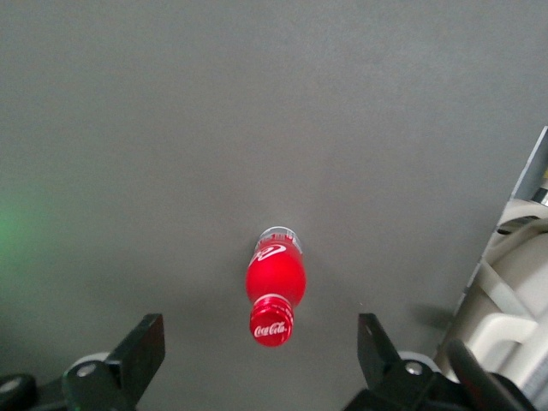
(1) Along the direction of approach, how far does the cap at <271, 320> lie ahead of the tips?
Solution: 42 mm from the fingertips.
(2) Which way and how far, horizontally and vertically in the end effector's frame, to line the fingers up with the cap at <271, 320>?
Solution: You'd move 5 mm right and 22 mm down.
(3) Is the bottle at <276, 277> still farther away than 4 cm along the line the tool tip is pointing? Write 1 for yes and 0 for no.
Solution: 1
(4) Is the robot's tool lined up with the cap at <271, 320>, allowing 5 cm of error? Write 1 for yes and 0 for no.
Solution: 1
